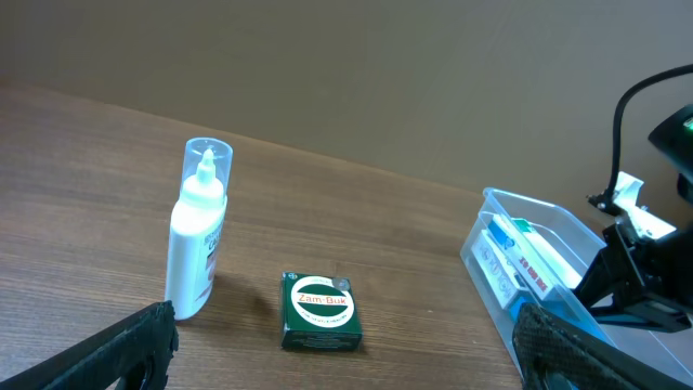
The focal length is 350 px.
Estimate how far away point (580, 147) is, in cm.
65.8
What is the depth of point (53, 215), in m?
0.325
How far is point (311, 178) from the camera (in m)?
0.544
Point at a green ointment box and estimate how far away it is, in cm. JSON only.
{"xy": [321, 325], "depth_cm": 27.9}
